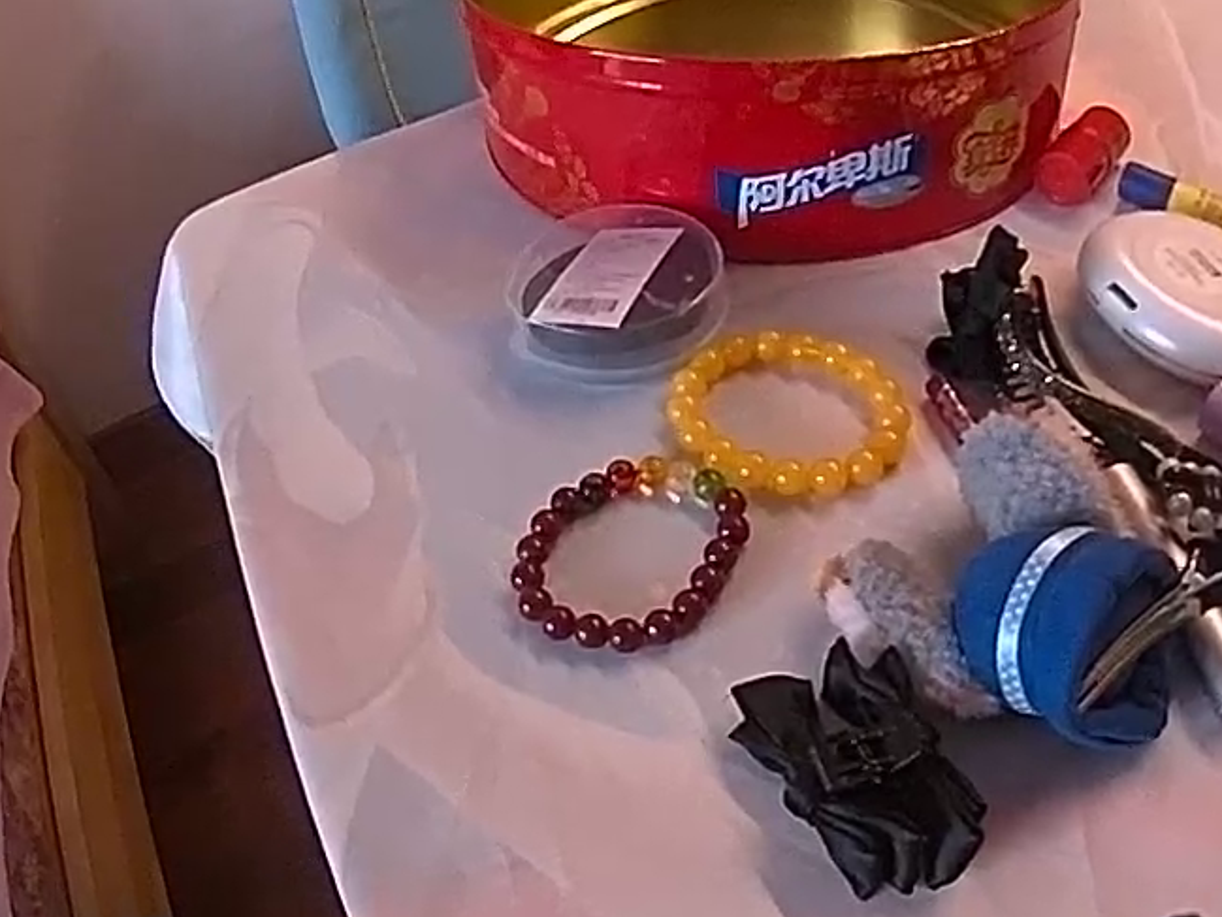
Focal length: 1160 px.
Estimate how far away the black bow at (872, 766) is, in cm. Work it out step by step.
Actual size ≈ 4.0 cm
Edge pixels: (794, 811), (936, 730)
Size in pixels = √((936 − 794)² + (811 − 730)²) = 163 px
Distance = focal length × actual size / size in pixels = 1160 × 4.0 / 163 = 28.5 cm
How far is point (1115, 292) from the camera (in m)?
0.364
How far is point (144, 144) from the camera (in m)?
1.124
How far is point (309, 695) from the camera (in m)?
0.331
